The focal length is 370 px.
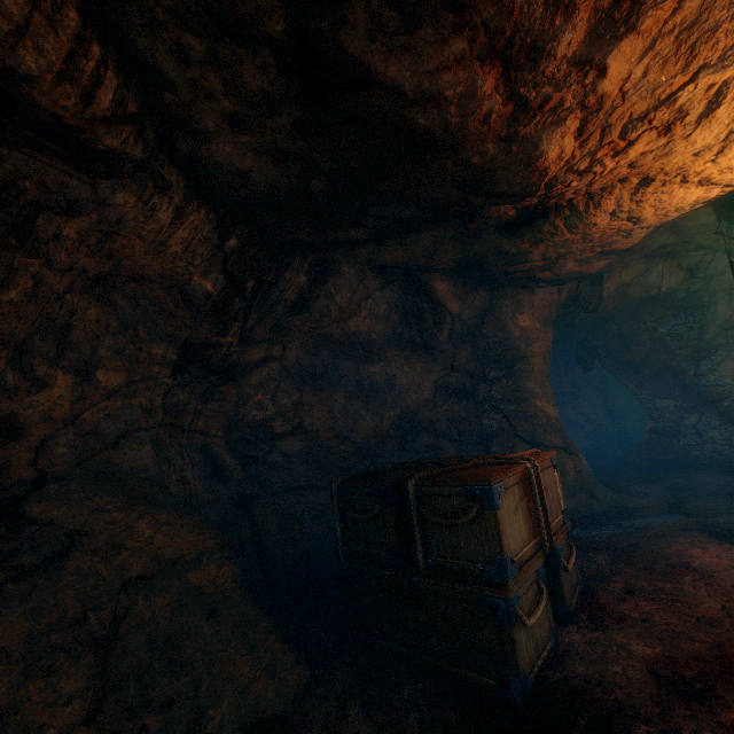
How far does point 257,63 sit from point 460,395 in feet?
24.4

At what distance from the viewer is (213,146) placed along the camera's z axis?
353 cm

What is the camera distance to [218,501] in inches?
217

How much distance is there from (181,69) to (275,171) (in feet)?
3.91

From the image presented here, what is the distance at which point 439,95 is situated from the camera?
2799mm

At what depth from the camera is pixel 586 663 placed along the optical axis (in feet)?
10.5

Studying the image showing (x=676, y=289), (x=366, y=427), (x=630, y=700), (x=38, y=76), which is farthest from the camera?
(x=676, y=289)

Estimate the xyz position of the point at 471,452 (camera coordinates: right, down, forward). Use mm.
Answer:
(2444, 1990, 8547)

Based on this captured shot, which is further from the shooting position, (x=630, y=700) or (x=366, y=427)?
(x=366, y=427)

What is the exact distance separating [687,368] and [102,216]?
43.5 ft

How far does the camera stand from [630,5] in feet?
7.89

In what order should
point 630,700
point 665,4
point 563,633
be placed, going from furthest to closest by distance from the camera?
1. point 563,633
2. point 630,700
3. point 665,4

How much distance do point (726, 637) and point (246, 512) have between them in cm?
583

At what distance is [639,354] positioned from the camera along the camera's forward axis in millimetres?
11047

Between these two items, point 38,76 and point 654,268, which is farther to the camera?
point 654,268

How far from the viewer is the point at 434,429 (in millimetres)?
8680

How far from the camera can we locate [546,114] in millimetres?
2963

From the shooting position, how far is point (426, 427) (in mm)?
8602

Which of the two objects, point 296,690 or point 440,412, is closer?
point 296,690

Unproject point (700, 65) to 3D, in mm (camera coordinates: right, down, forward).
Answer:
(2530, -2286, 2787)

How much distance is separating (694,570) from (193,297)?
23.9ft

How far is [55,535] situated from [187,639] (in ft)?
4.95

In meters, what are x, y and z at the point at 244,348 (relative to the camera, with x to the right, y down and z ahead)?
(-2.00, -0.31, 6.01)
